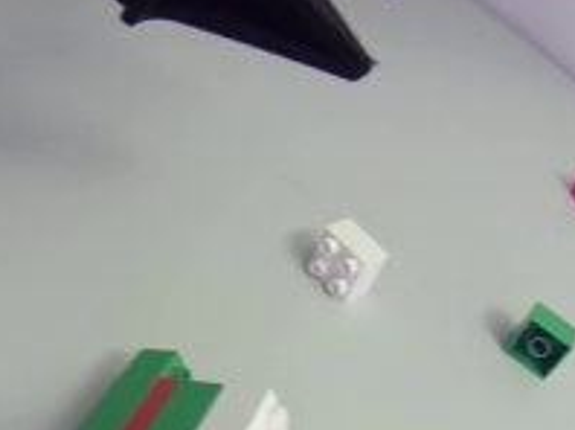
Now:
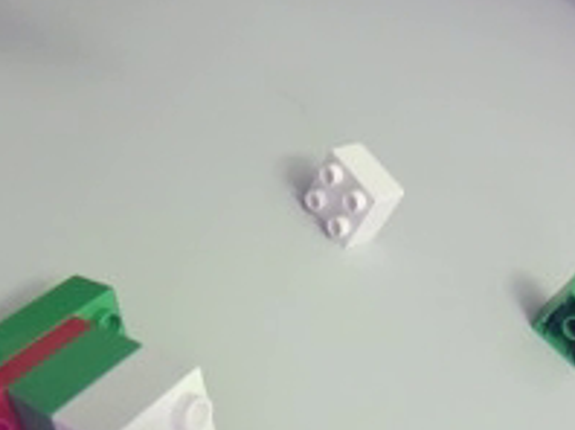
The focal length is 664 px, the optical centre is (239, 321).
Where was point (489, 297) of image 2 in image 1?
[466, 330]
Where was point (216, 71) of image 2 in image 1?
[226, 163]
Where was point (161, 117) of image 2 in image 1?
[186, 209]
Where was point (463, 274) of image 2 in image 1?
[442, 314]
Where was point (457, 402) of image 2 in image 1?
[443, 415]
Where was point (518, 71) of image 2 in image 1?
[485, 126]
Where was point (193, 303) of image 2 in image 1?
[229, 356]
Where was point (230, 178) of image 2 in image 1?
[248, 255]
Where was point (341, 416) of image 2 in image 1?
out of view
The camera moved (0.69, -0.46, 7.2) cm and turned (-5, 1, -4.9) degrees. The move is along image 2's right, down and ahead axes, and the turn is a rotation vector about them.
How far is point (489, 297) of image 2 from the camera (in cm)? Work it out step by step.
Match in image 1: (466, 330)
Lens distortion: too large to triangulate
Depth by eye ≈ 29.8 cm
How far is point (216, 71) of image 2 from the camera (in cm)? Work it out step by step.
Match in image 1: (226, 163)
Lens distortion: too large to triangulate
Depth by eye ≈ 33.4 cm
